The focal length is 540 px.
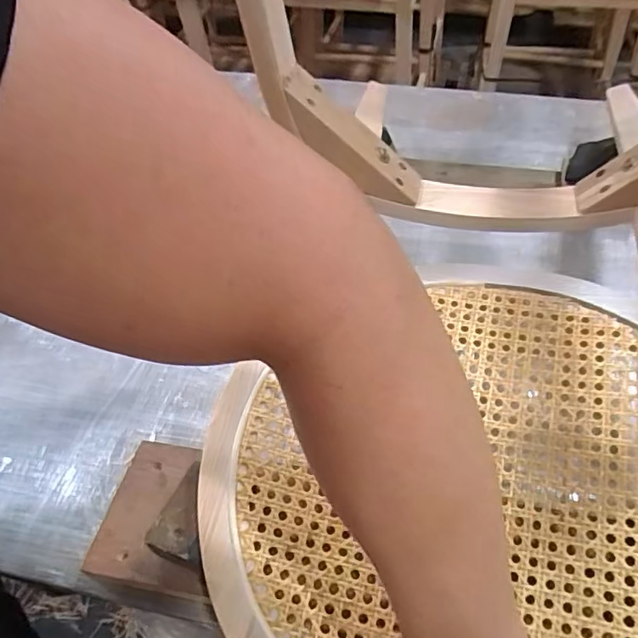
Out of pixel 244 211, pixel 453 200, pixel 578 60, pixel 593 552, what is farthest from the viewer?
pixel 578 60

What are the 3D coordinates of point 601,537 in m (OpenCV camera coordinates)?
(0.215, 0.166, 0.381)

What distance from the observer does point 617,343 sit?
18.39 inches

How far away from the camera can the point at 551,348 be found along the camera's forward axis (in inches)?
18.88

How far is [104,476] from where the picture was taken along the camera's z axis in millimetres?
541

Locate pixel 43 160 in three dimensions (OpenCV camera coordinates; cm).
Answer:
(-7.0, -3.9, 14.9)

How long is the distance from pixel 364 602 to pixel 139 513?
22.6cm

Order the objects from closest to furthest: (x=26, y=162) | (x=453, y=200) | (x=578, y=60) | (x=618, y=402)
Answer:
(x=26, y=162), (x=618, y=402), (x=453, y=200), (x=578, y=60)

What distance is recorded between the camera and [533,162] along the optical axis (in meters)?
0.916

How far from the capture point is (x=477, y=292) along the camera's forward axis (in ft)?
1.738

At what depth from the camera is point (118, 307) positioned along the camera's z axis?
6.86 inches

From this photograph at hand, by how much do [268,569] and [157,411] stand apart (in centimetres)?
25.6

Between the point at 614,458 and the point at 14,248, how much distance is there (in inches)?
16.87

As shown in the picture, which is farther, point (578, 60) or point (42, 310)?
point (578, 60)

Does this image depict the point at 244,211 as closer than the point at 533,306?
Yes

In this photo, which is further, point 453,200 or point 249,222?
point 453,200

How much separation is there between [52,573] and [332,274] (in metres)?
0.461

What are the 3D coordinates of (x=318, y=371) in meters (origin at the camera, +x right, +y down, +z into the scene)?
(0.000, 0.019, 0.193)

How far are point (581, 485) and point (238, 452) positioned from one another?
27.8 centimetres

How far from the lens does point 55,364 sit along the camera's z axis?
650 millimetres

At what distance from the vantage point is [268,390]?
18.53 inches

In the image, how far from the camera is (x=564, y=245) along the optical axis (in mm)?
771

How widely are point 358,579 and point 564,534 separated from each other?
0.537 ft
